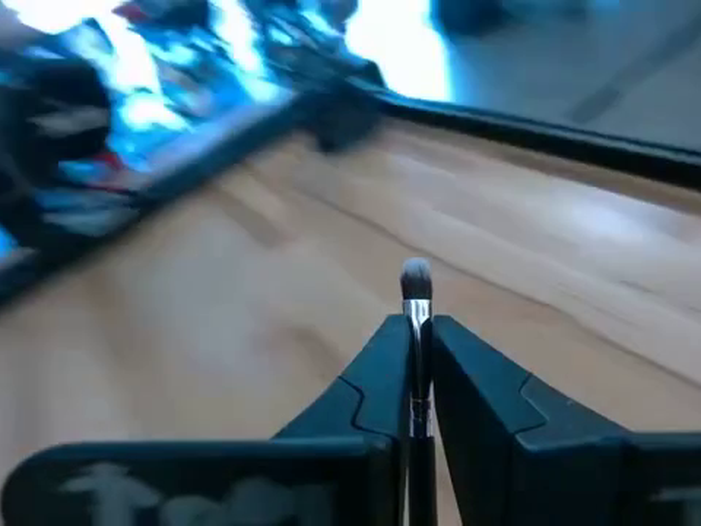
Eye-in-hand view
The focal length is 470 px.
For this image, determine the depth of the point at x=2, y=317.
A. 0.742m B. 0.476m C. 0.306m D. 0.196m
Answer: B
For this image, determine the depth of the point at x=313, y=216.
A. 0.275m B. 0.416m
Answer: B
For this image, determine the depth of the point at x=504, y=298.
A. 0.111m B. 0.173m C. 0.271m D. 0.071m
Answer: C
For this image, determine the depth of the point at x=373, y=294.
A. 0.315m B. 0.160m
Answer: A
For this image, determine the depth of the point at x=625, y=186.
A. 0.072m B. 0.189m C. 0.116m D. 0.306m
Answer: D
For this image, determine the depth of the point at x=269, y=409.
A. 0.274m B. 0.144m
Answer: A
